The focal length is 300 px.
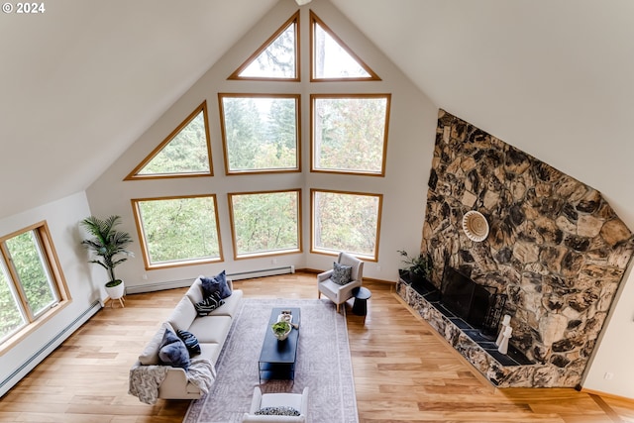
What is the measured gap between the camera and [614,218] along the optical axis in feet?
11.8

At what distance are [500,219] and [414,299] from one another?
224 centimetres

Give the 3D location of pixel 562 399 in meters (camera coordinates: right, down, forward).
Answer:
(3.40, 2.61, 4.22)

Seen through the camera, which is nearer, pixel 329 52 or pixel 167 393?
pixel 167 393

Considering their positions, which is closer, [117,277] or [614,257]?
[614,257]

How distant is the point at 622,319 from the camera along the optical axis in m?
3.96

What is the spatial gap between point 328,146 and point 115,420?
221 inches

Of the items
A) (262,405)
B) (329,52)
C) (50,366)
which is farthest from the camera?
(329,52)

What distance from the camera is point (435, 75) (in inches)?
167

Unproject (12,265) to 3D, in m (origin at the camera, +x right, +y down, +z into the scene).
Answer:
(-4.45, 0.80, 4.45)

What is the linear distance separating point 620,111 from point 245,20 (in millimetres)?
5016

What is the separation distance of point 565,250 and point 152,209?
23.1 ft

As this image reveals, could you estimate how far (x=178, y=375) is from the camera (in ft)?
12.6

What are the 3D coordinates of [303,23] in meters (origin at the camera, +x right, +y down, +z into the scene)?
(-0.25, -3.56, 5.77)

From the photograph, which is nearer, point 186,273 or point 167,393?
point 167,393

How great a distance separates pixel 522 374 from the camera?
433 cm

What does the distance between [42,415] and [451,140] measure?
7.28m

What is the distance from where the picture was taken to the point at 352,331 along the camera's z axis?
549cm

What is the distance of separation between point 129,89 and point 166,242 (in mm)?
3738

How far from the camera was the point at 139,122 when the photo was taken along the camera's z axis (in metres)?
4.97

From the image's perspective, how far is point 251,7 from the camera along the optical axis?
4672mm

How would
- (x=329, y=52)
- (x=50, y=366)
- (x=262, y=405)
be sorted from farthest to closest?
(x=329, y=52) → (x=50, y=366) → (x=262, y=405)

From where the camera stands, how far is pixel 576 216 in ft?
12.3
